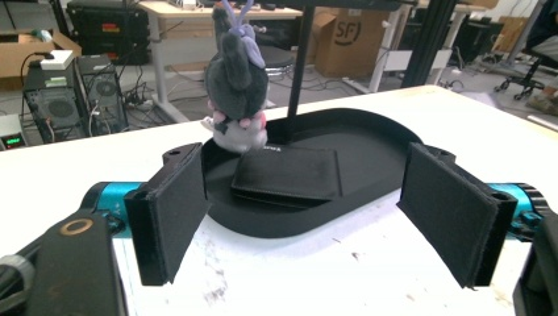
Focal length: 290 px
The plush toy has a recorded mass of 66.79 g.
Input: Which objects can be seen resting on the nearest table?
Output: A tray, a wallet-like item and a plush toy
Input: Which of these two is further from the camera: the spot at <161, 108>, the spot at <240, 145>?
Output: the spot at <161, 108>
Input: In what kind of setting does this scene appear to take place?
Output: The scene appears to be a workshop or laboratory with several desks and electronic equipment.
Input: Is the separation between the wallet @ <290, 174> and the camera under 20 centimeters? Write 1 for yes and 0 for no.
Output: 0
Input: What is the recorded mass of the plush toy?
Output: 66.79 g
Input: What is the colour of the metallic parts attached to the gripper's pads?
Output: Bright blue
